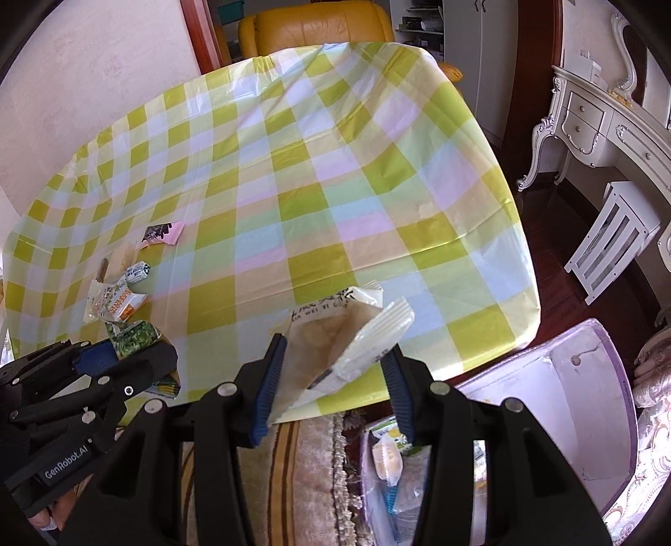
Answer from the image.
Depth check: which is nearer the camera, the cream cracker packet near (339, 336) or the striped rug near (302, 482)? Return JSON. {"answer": "cream cracker packet"}
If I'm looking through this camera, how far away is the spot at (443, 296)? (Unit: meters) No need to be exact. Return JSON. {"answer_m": 0.21}
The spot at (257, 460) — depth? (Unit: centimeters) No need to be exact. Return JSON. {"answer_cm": 14}
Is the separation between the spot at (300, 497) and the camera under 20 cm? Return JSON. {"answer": true}
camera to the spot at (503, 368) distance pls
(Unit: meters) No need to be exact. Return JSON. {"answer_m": 0.22}
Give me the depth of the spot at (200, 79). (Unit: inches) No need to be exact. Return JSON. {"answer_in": 16}
